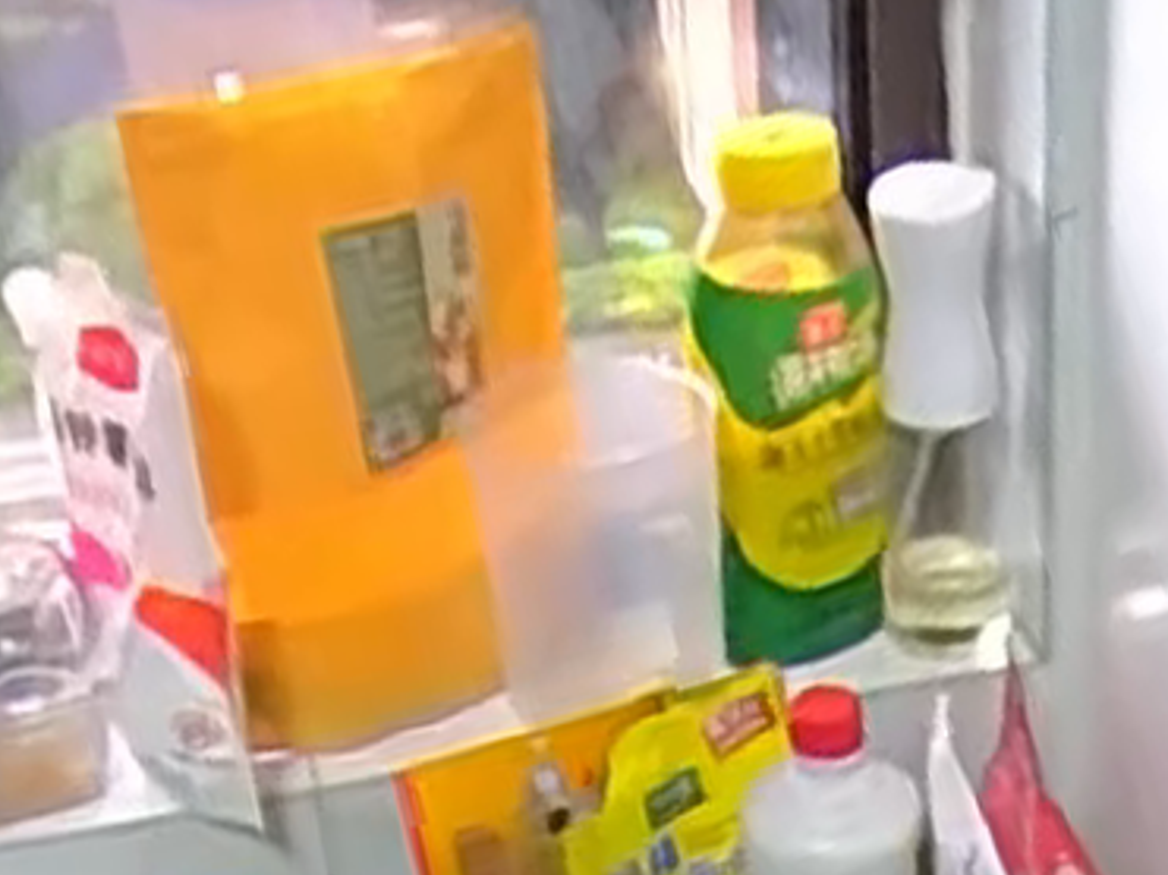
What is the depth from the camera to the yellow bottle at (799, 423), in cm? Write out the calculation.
Edge pixels: (778, 111), (795, 666)
Physical span across the view ~ 23.6 cm
Apparent span = sqrt((795 - 778)**2 + (666 - 111)**2) = 555 px
Focal length ~ 2380 px
Depth = focal length * physical span / apparent span = 2380 * 23.6 / 555 = 101.2 cm
